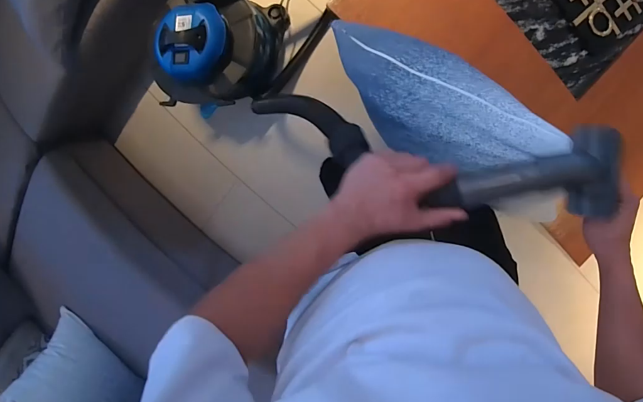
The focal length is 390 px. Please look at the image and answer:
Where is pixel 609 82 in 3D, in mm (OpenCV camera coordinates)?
(738, -322, 773)

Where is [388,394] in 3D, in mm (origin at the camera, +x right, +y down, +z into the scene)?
(34, 118, 213)

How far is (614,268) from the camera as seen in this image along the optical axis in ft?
1.176

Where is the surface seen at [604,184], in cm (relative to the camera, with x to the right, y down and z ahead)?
(31.3, -1.7, 34.8)

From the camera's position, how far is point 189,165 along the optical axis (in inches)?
55.01

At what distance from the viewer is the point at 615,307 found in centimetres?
34.3

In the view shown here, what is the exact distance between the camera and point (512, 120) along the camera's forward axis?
44.4cm

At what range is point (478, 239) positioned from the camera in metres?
0.612

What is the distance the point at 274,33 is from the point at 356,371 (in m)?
1.090

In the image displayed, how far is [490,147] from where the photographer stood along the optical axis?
0.477 metres

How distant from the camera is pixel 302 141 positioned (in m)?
1.302

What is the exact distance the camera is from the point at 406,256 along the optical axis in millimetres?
382

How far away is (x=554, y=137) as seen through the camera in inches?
16.06

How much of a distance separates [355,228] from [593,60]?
0.838m
